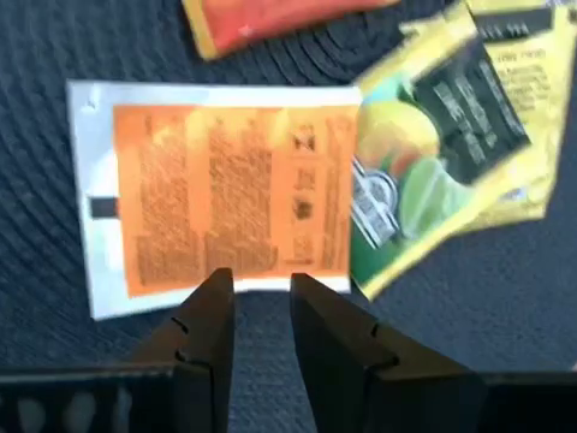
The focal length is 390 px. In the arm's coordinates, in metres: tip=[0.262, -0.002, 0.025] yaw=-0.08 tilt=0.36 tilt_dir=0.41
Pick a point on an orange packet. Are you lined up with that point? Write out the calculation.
Orange packet: at (222, 199)
Spot straight below the gripper: (252, 274)
Error right in the picture ≈ -0.009 m
Error up in the picture ≈ 0.024 m
Picture right, in the arm's axes = (cos(yaw), sin(yaw)) = (cos(-0.08), sin(-0.08)) = (0.997, -0.080)
Picture up, in the arm's axes = (-sin(yaw), cos(yaw)) = (0.080, 0.997)
Move = error right × picture right + error up × picture up = -0.009 × (0.997, -0.080) + 0.024 × (0.080, 0.997) = (-0.007, 0.025) m
Goal = tip + move = (0.262, -0.002) + (-0.007, 0.025) = (0.255, 0.023) m
Distance to move = √((-0.007)² + 0.025²) = 0.026 m
Lined up (within 0.02 m)? 0.026 ≥ 0.02, so no
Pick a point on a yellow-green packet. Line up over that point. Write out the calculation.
Yellow-green packet: at (457, 132)
Spot straight below the gripper: (252, 274)
Error right in the picture ≈ 0.069 m
Error up in the picture ≈ 0.044 m
Picture right, in the arm's axes = (cos(yaw), sin(yaw)) = (cos(-0.08), sin(-0.08)) = (0.997, -0.080)
Picture up, in the arm's axes = (-sin(yaw), cos(yaw)) = (0.080, 0.997)
Move = error right × picture right + error up × picture up = 0.069 × (0.997, -0.080) + 0.044 × (0.080, 0.997) = (0.072, 0.038) m
Goal = tip + move = (0.262, -0.002) + (0.072, 0.038) = (0.334, 0.036) m
Distance to move = √(0.072² + 0.038²) = 0.081 m
Lined up to begin with (within 0.02 m)? 0.081 ≥ 0.02, so no
